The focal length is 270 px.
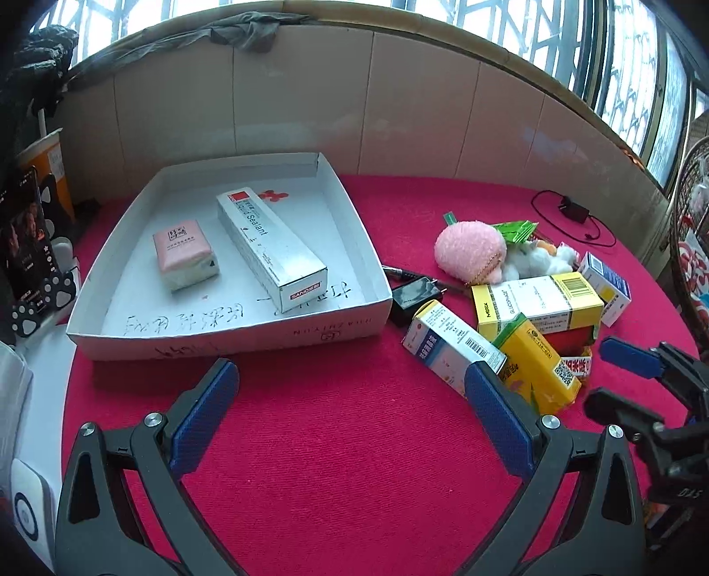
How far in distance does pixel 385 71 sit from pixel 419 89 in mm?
65

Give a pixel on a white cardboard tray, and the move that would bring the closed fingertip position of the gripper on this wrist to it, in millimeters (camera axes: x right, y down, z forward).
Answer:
(231,341), offset (-75, -2, 28)

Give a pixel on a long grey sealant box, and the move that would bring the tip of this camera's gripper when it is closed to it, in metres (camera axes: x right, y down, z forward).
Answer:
[270, 248], offset (-0.064, -0.068, 0.083)

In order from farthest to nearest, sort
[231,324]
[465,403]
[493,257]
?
[493,257], [231,324], [465,403]

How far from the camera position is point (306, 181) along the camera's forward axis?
379mm

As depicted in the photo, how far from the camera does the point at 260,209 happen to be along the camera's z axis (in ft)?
0.836

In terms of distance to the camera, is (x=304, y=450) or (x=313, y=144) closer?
(x=304, y=450)

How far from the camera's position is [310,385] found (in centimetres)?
17.2

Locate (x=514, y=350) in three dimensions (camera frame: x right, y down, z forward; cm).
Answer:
(10.9, 4.0, 15.5)

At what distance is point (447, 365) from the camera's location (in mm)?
172

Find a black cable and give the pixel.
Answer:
[572, 213]

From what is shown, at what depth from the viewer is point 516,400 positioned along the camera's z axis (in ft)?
0.255

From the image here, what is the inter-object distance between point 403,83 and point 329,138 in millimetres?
151

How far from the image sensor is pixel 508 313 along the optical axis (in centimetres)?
18.7

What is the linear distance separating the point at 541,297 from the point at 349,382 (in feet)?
0.551

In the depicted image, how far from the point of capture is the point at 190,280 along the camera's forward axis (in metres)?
0.208

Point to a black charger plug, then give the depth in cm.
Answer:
(412,297), 21.2 cm

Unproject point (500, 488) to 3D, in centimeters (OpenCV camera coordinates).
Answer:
(9.8, 13.0, 12.3)

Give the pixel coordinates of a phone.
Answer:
(27, 231)

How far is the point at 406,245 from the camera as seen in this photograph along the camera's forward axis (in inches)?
11.62

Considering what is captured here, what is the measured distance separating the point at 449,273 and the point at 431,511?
20.7 centimetres

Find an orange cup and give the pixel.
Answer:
(49, 169)

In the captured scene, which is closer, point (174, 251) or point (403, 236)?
point (174, 251)
